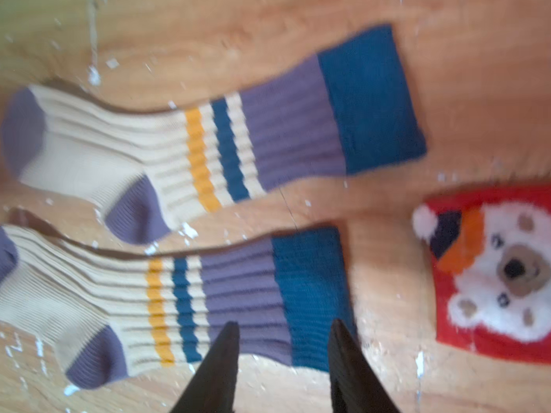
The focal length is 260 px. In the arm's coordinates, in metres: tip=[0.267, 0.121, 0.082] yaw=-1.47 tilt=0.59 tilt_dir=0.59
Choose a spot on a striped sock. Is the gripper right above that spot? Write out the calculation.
Striped sock: pixel (126, 317)
Spot straight below the gripper: (319, 282)
Gap right in the image ≈ -0.153 m
Gap up in the image ≈ -0.041 m
Image right, in the arm's axes = (cos(yaw), sin(yaw)) = (cos(-1.47), sin(-1.47)) = (0.101, -0.995)
Image up, in the arm's axes = (-sin(yaw), cos(yaw)) = (0.995, 0.101)
Move = gap right × image right + gap up × image up = -0.153 × (0.101, -0.995) + (-0.041) × (0.995, 0.101) = (-0.056, 0.148) m
Goal = tip + move = (0.267, 0.121) + (-0.056, 0.148) = (0.211, 0.269) m
Distance to move = √((-0.056)² + 0.148²) = 0.158 m
Lined up (within 0.02 m)? 0.158 ≥ 0.02, so no
